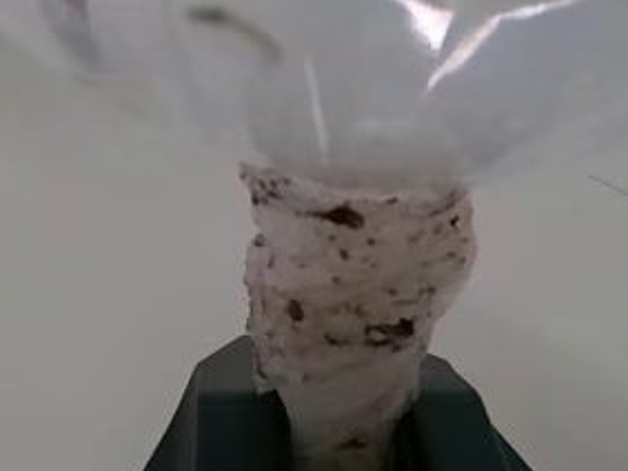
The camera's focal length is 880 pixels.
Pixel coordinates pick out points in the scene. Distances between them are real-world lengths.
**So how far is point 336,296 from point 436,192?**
1.0 cm

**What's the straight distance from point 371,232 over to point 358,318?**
0.7 cm

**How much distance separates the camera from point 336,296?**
6.5 cm

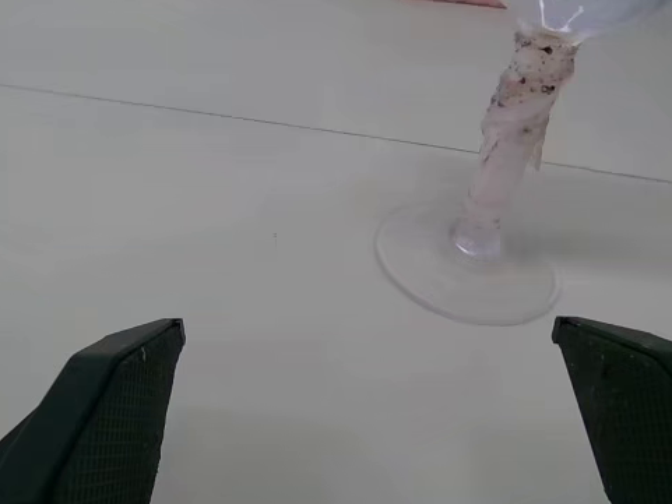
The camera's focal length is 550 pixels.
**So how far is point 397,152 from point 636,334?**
19.8 cm

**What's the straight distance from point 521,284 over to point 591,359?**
12.1 cm

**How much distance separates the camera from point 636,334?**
8.9 cm

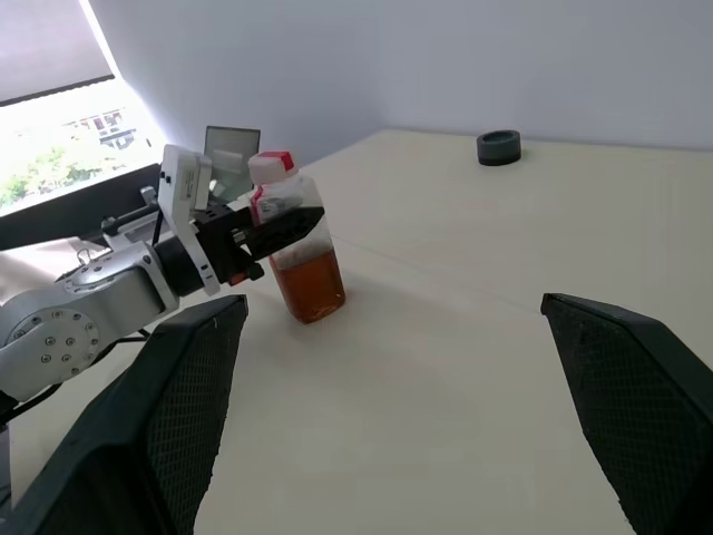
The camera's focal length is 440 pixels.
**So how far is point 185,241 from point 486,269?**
28.1 cm

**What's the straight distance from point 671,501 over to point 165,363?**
7.7 cm

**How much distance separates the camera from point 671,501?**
6.3 cm

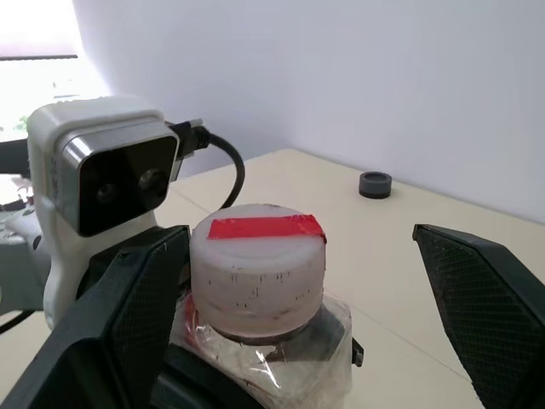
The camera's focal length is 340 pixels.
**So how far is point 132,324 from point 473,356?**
7.4 cm

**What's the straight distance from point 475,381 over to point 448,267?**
2.6 cm

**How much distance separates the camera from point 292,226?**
10.6 cm

